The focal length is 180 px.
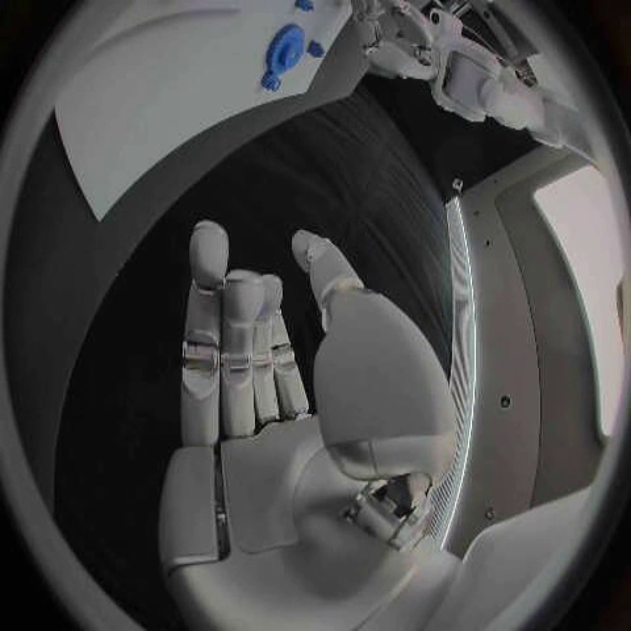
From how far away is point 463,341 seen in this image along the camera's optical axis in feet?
3.876

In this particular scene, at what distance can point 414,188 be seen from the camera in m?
1.440

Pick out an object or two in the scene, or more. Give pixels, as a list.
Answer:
- board (171, 107)

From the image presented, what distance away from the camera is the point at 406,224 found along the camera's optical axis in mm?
1157

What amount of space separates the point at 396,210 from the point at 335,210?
2.028 ft

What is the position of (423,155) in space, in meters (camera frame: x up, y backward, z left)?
(1.891, -1.921, -1.693)

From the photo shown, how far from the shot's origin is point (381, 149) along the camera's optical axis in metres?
1.280

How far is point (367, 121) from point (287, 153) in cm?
124.0

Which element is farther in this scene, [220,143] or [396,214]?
[396,214]

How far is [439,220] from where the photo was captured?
5.496 ft

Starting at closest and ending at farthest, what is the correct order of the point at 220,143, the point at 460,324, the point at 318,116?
the point at 220,143 < the point at 318,116 < the point at 460,324

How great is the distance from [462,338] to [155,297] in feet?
6.269

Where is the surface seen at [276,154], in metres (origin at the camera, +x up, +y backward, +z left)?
(0.615, -0.714, 0.160)

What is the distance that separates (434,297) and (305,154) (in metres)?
1.167

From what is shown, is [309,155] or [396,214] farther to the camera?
[396,214]

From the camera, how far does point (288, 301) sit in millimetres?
599

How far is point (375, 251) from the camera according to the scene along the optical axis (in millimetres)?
888

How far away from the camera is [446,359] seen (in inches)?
41.69
